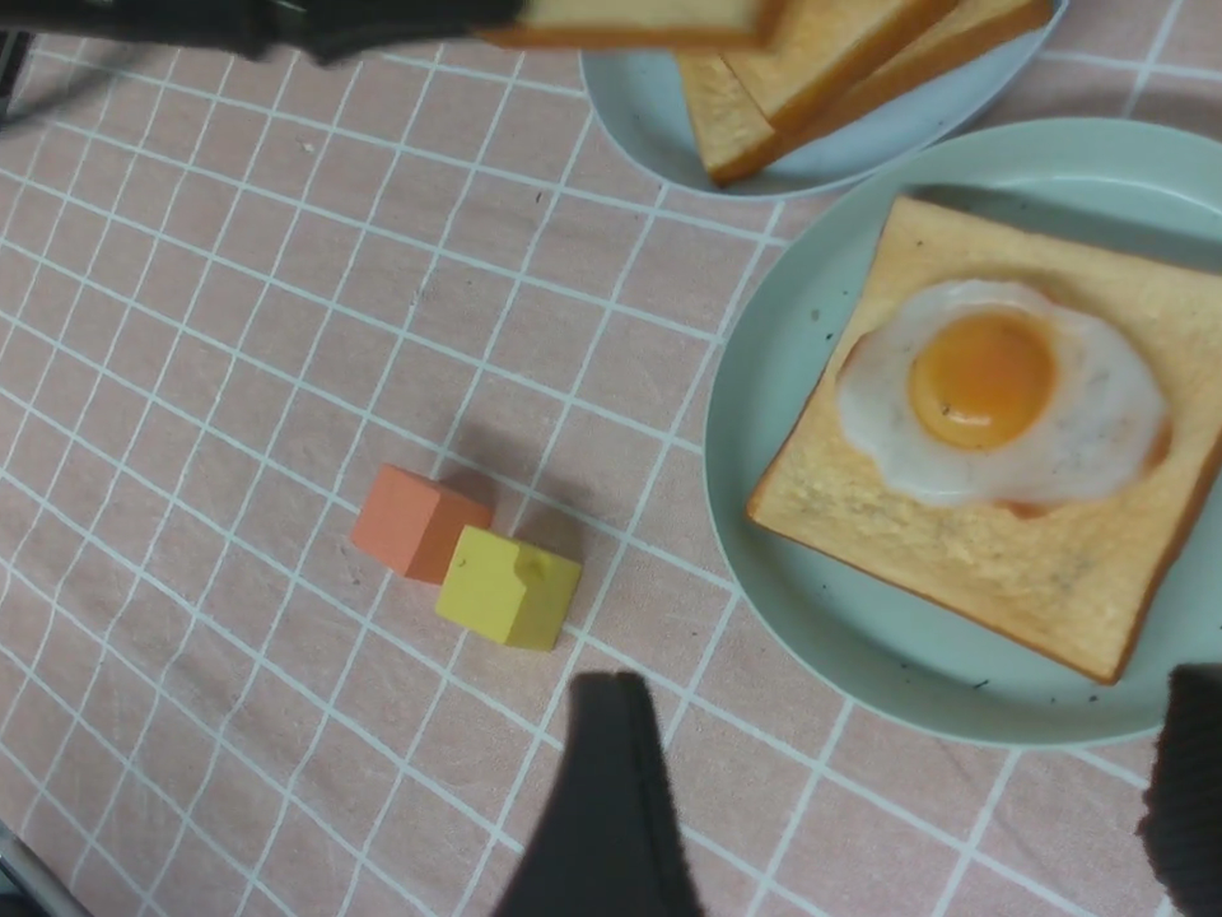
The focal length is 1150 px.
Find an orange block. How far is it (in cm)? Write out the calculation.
Position in the image: (414, 513)
Opposite edges: (398, 572), (441, 484)
Span in pixels = √((441 - 398)² + (572 - 484)²) = 98 px
Physical span ≈ 3.7 cm
Distance from the camera = focal length · physical span / span in pixels = 1150 · 3.7 / 98 = 43.4 cm
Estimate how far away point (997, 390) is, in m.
0.331
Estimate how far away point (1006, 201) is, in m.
0.368
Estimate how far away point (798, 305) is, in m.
0.399
